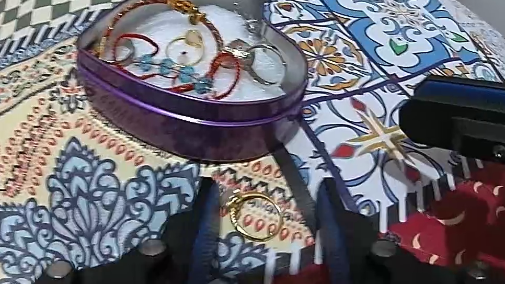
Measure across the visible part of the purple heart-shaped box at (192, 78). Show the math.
Actual size ≈ 8.7 cm
Endpoints: (109, 120), (282, 33)
Size in pixels = √((282 − 109)² + (120 − 33)²) = 194 px
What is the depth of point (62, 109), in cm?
13.1
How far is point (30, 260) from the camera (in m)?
0.10
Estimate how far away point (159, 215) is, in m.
0.11
